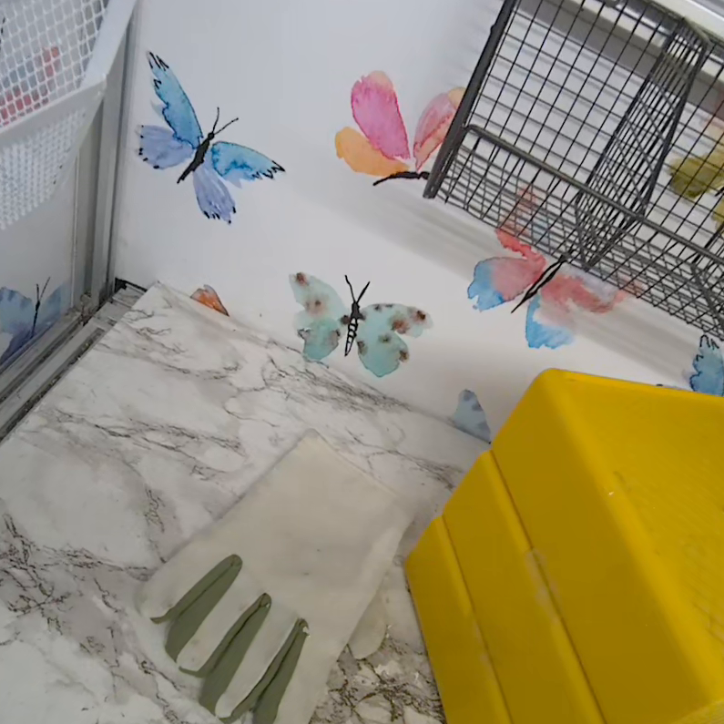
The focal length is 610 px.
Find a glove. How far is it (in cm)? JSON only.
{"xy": [265, 590], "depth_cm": 47.1}
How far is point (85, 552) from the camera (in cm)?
45.1
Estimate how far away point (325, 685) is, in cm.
44.4
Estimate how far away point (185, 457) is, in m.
0.54
